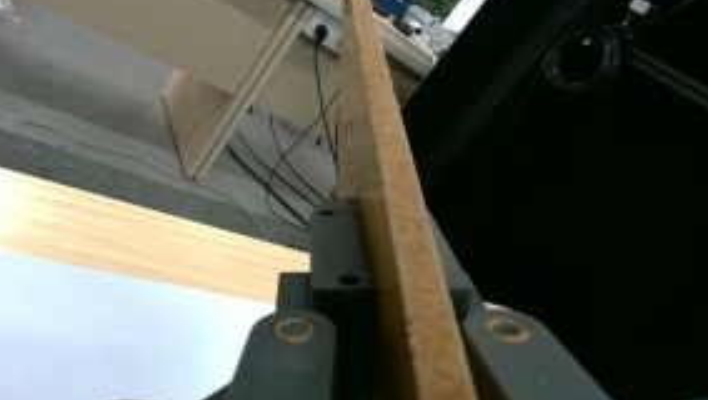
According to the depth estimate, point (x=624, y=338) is 1.3 m from the camera.
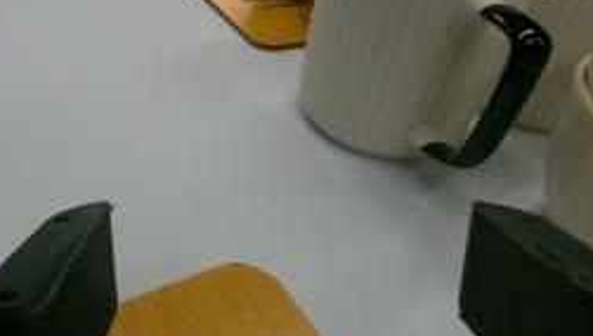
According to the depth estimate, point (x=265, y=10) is 0.4 m from the camera.
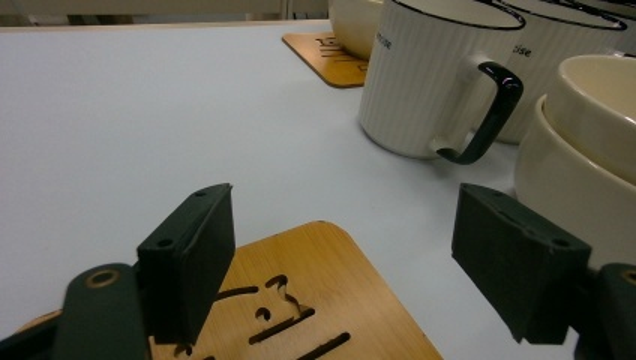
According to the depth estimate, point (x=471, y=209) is 0.1 m from the camera.
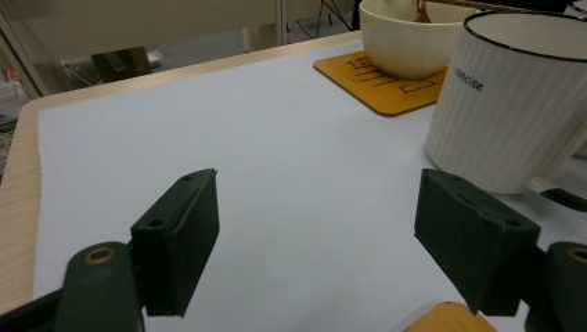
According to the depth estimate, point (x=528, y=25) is 0.2 m from the camera.
